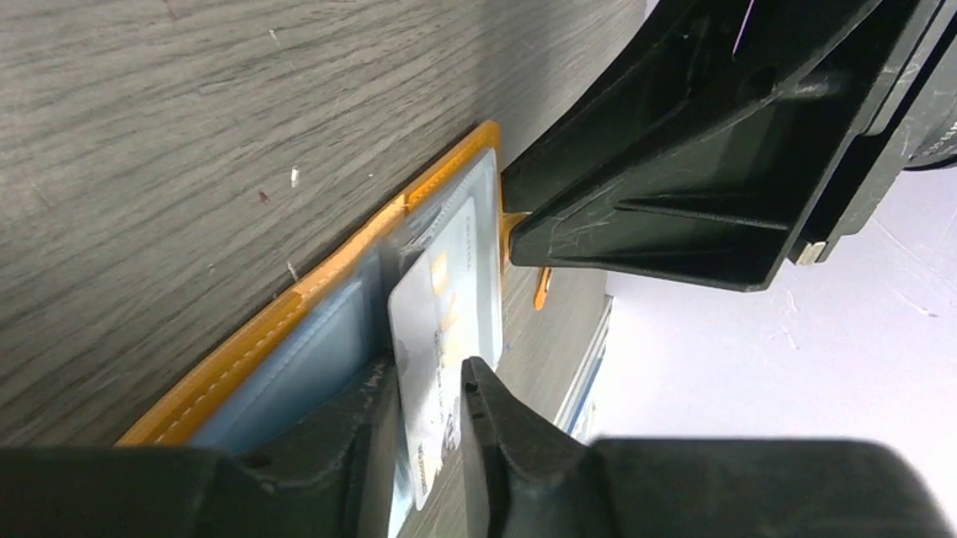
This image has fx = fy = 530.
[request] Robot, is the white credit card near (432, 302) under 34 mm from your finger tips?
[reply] yes
